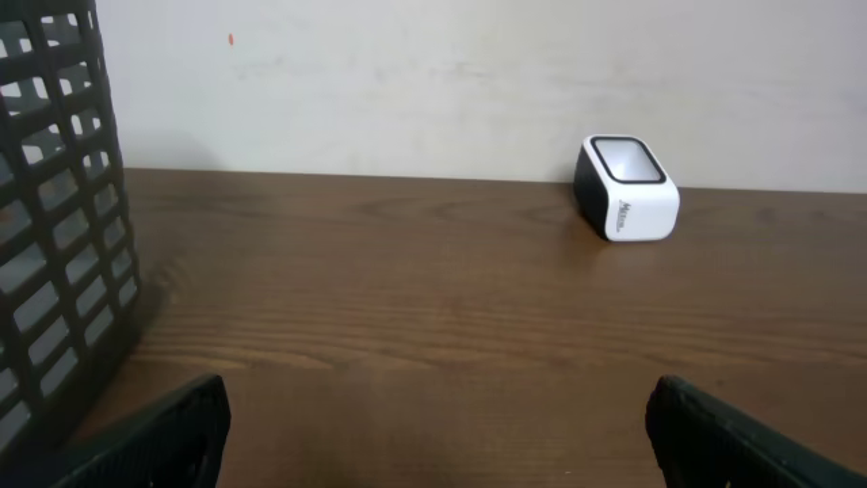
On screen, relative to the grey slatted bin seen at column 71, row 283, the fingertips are lower.
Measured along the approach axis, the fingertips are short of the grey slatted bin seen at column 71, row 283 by 125 mm.
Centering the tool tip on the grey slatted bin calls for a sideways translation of 191 mm left.
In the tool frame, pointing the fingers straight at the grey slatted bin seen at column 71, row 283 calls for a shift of 191 mm left and 47 mm down.
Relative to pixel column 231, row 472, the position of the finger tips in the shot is higher.
